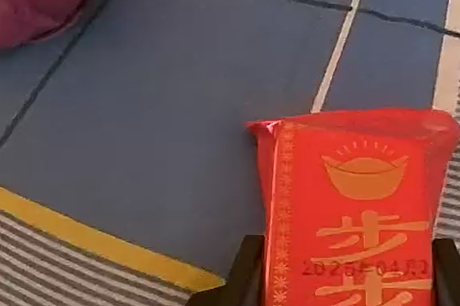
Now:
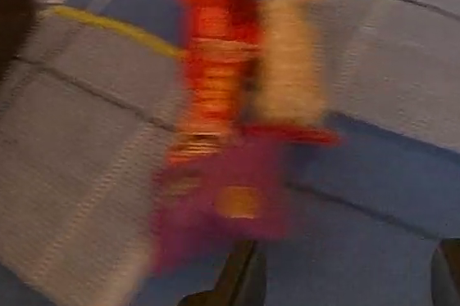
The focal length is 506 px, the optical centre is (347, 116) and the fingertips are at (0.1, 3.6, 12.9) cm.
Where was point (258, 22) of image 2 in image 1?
out of view
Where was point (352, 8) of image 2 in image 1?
out of view
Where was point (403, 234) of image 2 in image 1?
[271, 0]
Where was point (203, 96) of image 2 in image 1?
out of view
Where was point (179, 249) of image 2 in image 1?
out of view
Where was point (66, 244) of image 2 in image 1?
out of view
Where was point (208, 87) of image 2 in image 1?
out of view
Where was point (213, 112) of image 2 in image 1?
out of view
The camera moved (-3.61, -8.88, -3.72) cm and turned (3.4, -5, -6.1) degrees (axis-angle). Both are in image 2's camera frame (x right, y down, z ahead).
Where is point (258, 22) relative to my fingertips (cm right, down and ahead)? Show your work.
Same point in image 1: out of view, so can't triangulate
Depth ~ 28.7 cm
Right of the camera ~ -5.2 cm
Down from the camera ~ -5.5 cm
From the fingertips = (right, down, depth) - fingertips = (-5.2, -5.5, 28.7) - (0.1, 3.6, 12.9) = (-5.3, -9.1, 15.8) cm
Between the fingers? no
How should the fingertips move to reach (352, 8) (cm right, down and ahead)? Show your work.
Same point in image 1: out of view, so can't triangulate
Depth ~ 31.8 cm
Right of the camera = (x - centre x) * depth / focal length = (352 - 347) * 31.8 / 506 = 0.3 cm
Down from the camera = (y - centre y) * depth / focal length = (8 - 116) * 31.8 / 506 = -6.8 cm
From the fingertips = (right, down, depth) - fingertips = (0.3, -6.8, 31.8) - (0.1, 3.6, 12.9) = (0.2, -10.4, 18.9) cm
Between the fingers? no
